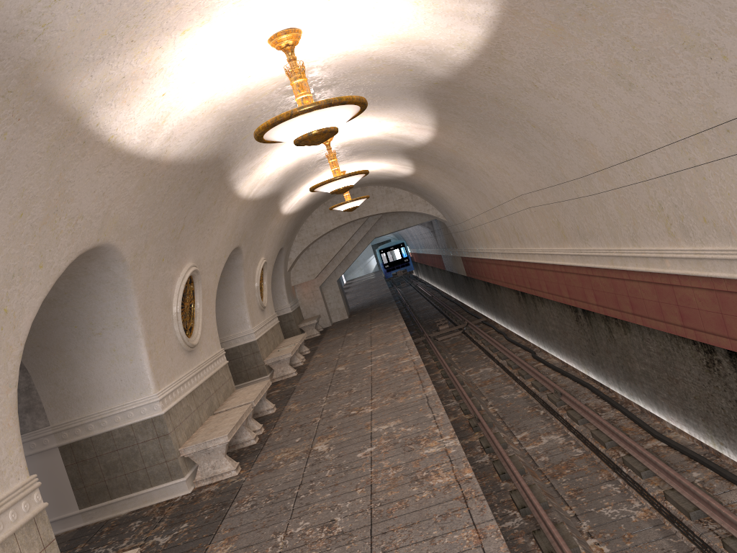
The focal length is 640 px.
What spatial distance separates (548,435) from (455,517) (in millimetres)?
4586

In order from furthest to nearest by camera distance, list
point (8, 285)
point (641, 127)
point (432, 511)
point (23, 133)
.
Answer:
1. point (641, 127)
2. point (432, 511)
3. point (8, 285)
4. point (23, 133)

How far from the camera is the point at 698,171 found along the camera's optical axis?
4978 millimetres

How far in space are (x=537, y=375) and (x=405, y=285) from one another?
34023mm

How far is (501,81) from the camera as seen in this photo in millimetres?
6477

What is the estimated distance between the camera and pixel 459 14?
5178mm

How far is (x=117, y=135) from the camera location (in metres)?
5.06

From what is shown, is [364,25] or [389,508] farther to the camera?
[364,25]

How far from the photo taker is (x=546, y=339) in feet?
42.0

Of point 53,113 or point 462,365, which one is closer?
point 53,113

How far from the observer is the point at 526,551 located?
590 cm

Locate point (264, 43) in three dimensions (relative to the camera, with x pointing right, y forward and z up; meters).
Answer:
(-0.88, 5.40, 1.97)

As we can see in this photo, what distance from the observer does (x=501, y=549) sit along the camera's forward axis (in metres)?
4.07

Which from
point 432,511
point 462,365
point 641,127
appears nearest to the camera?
point 432,511

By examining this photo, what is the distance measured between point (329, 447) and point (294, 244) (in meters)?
12.9

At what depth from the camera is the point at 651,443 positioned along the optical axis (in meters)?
7.34

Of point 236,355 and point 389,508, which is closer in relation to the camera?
point 389,508

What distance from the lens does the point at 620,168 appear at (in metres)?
6.23

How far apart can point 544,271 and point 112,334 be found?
6.99 metres

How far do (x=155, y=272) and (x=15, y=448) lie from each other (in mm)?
3266

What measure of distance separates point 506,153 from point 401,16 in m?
4.02

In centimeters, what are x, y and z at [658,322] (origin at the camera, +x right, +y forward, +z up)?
(312, 688, -50)

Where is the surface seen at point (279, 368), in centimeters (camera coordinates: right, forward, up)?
(-189, 1354, -195)
